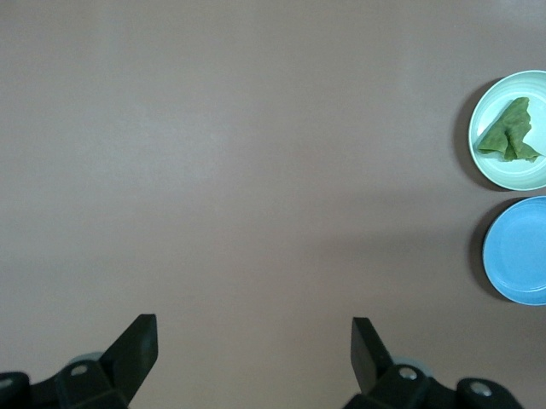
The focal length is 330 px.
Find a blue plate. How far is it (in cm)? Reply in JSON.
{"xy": [514, 246], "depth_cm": 59.1}
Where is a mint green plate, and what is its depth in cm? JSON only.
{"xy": [516, 175], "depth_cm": 57.4}
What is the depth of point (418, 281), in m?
0.60
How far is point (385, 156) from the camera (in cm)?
58.2
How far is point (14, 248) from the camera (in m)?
0.60
